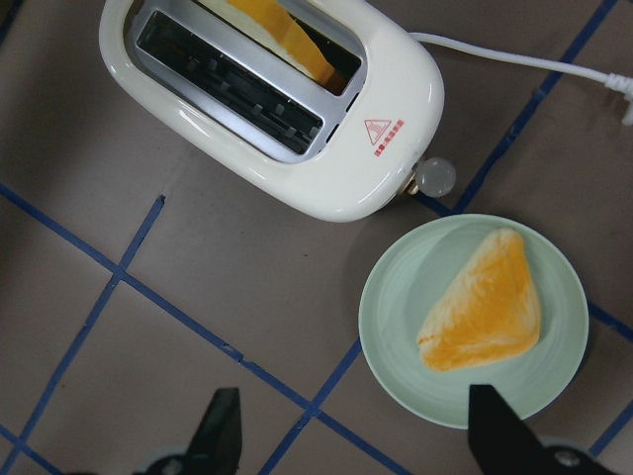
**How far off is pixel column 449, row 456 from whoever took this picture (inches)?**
Around 17.5 in.

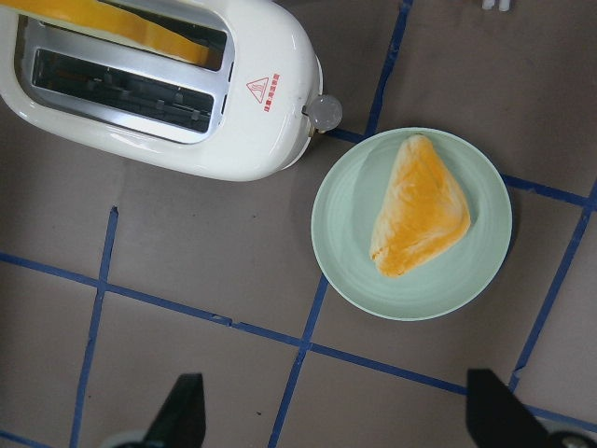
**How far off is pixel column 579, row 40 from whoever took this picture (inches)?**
Around 16.0 in.

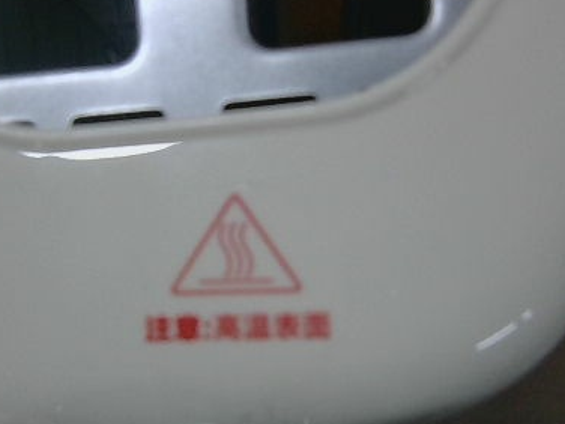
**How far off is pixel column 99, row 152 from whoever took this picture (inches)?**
Around 3.8 in.

